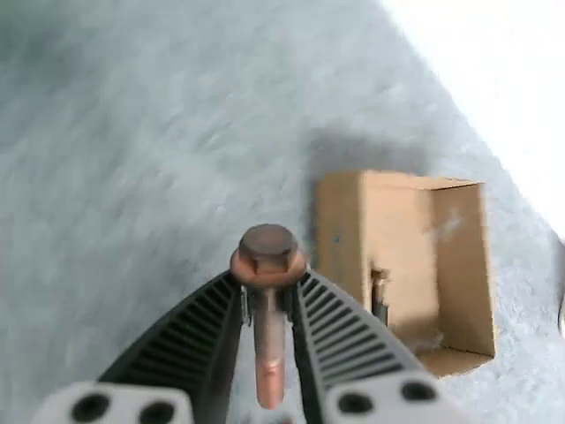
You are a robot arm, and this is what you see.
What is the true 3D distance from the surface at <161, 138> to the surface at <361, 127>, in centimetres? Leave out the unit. 17.5
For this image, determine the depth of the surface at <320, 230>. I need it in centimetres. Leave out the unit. 30.9
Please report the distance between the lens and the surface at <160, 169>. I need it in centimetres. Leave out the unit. 24.4
